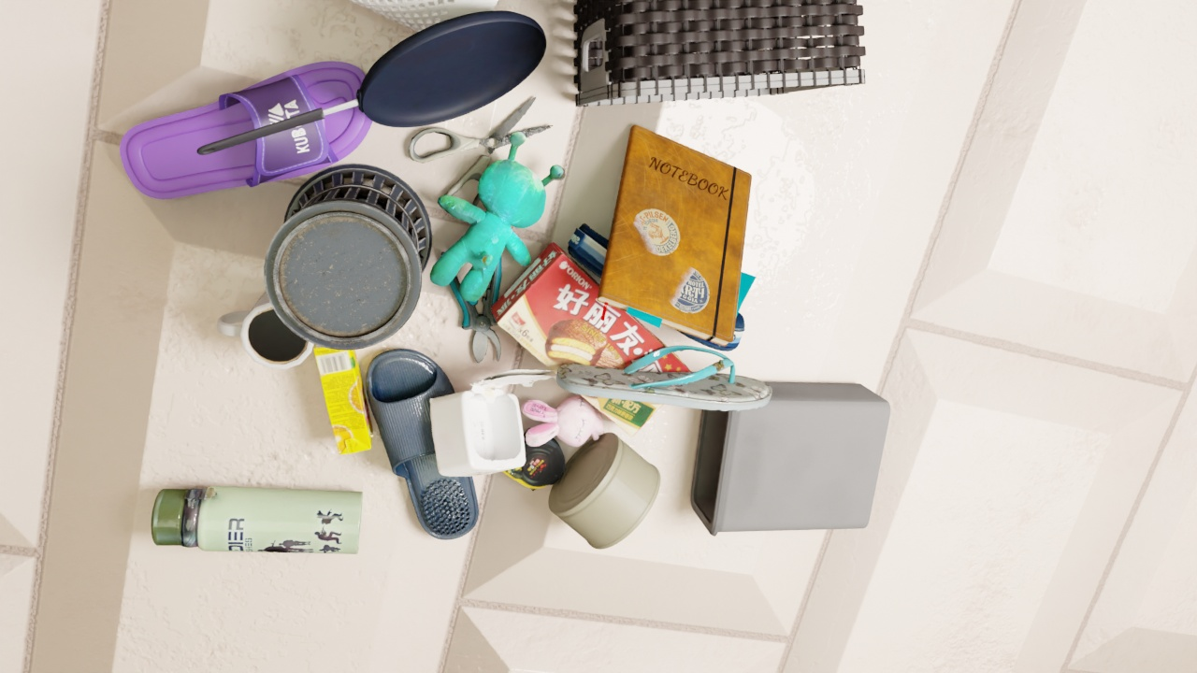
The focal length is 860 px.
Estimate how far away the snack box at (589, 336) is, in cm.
103.8
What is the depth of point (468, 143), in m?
0.971
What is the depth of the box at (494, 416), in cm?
99.3
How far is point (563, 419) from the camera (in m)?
1.044
